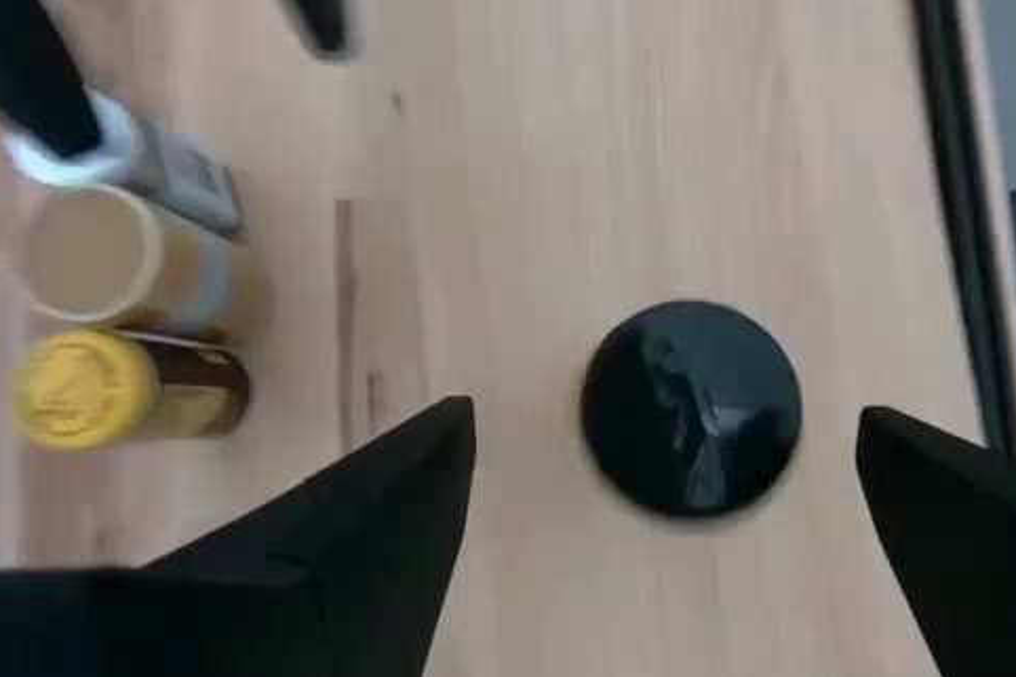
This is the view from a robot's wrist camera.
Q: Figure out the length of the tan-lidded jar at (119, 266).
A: The actual length of the tan-lidded jar at (119, 266) is close to 0.11 metres.
